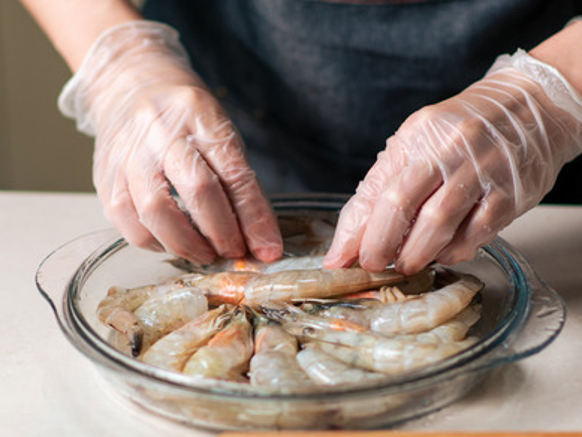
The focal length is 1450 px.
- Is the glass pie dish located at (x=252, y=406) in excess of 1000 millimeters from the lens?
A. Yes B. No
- B.
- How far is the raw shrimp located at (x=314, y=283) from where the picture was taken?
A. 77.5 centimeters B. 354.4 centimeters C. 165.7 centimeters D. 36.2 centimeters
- A.
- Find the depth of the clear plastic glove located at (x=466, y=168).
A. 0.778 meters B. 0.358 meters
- A.
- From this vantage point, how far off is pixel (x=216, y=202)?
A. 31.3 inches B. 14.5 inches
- A.
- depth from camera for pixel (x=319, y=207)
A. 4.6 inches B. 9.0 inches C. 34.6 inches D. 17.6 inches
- C.
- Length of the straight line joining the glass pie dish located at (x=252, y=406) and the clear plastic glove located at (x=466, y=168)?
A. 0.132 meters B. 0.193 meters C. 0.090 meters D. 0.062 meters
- B.
